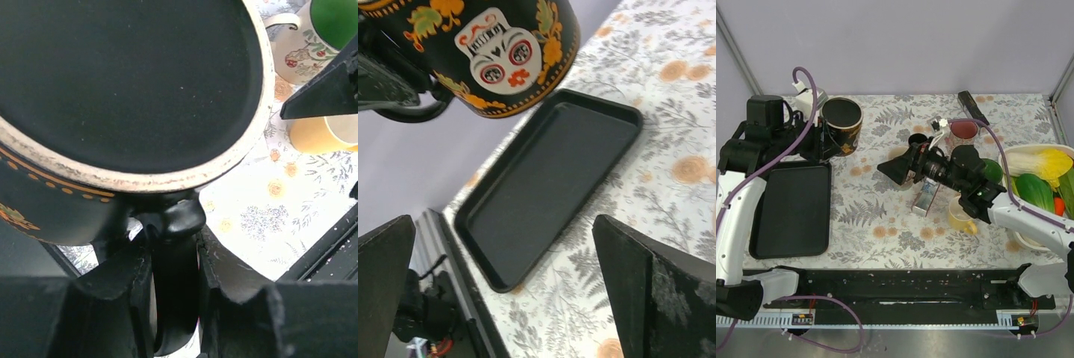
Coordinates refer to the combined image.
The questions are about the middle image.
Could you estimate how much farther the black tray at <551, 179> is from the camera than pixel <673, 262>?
My estimate is 45.9 centimetres.
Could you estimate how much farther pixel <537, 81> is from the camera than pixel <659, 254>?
My estimate is 10.4 centimetres.
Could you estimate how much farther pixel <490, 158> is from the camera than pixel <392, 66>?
My estimate is 50.1 centimetres.
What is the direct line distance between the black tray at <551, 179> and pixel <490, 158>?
Approximately 20.1 centimetres.
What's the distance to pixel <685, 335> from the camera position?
Estimated at 7.8 centimetres.
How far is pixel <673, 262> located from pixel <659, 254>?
The distance is about 0.7 centimetres.
